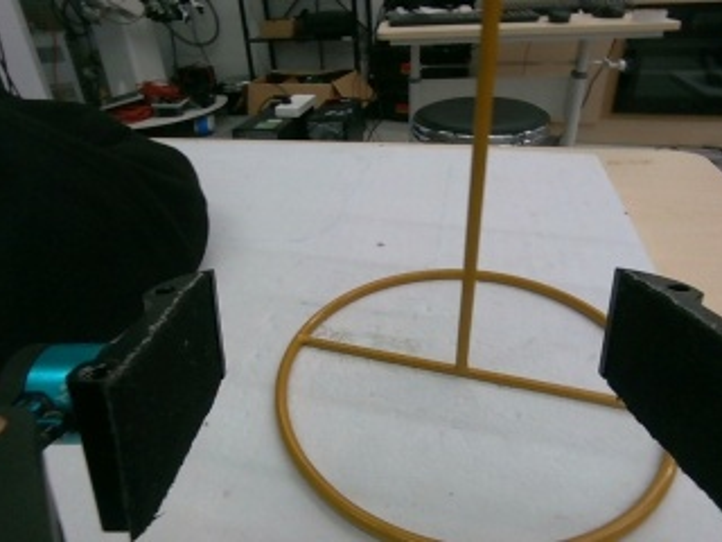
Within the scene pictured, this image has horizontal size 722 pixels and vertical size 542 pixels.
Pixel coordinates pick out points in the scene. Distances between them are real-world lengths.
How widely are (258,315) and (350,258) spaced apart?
7.2 centimetres

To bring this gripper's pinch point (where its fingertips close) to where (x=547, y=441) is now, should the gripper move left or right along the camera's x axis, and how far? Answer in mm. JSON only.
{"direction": "right", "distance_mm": 59}

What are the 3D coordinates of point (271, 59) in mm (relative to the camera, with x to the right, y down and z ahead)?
(-609, -1442, 3339)

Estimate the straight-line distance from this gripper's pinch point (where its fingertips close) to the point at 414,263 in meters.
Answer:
0.18

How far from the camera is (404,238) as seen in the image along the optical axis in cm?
31.9

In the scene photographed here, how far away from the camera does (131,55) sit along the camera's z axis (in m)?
2.86

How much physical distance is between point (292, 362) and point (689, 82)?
2718 millimetres

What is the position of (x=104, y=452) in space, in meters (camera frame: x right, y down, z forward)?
(-0.033, 0.024, 0.063)

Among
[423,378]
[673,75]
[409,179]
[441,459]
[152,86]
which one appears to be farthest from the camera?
[152,86]

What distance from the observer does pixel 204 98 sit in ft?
10.15

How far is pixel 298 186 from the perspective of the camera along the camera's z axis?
1.324 ft

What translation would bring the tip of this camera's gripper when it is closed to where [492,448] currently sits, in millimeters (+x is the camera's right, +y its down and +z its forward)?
(39, 58, 66)

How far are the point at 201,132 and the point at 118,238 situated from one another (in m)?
2.96

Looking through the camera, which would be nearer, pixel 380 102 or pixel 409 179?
pixel 409 179

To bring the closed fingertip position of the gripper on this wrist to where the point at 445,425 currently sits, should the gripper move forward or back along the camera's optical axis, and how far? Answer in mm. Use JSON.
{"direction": "forward", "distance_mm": 76}

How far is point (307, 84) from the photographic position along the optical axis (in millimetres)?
2687

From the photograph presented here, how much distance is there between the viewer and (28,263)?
0.684 ft

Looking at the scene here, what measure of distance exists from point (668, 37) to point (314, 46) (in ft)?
6.75

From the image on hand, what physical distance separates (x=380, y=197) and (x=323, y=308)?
0.15m

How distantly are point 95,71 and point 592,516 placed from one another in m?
3.46

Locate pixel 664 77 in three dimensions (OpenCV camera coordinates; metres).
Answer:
(1.420, -0.904, 2.277)

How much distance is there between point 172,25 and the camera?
321.9cm

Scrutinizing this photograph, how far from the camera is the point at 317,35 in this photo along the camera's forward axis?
3013mm

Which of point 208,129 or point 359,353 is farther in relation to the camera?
point 208,129

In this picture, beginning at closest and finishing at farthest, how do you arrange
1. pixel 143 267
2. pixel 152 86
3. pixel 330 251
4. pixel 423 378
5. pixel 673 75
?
pixel 423 378, pixel 143 267, pixel 330 251, pixel 673 75, pixel 152 86

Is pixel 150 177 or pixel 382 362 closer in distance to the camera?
pixel 382 362

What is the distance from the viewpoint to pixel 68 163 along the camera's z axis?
0.22 metres
